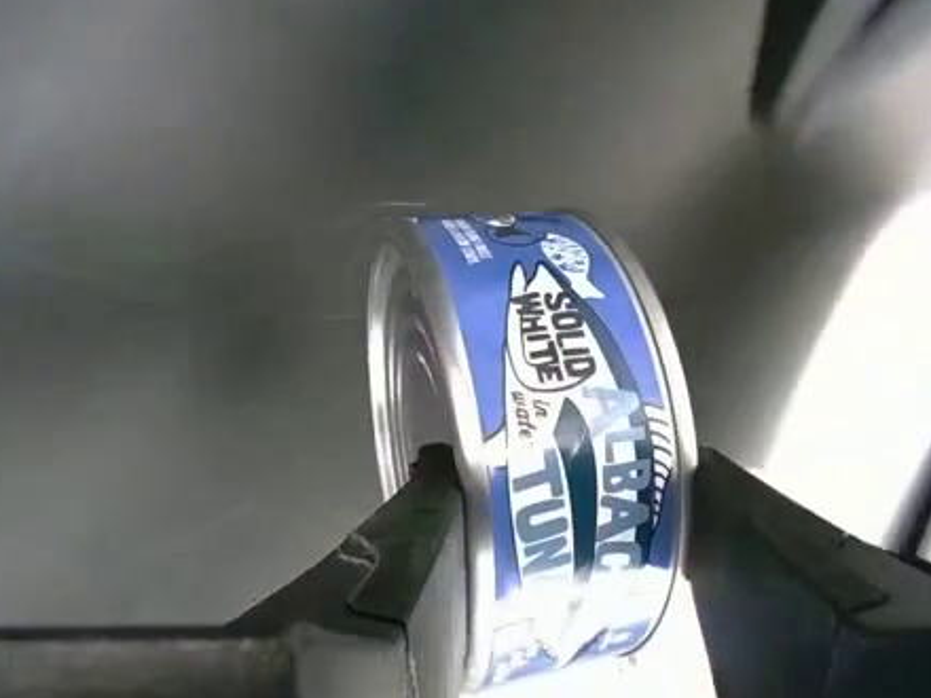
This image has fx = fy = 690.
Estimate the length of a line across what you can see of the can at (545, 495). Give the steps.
Physical size ≈ 6.8 cm
Opposite edges: (490, 217), (579, 661)
Size in pixels = sqrt((579 - 490)^2 + (661 - 217)^2) = 453 px
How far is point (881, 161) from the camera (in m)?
0.41
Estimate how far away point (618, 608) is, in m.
0.10
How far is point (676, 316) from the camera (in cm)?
31.8
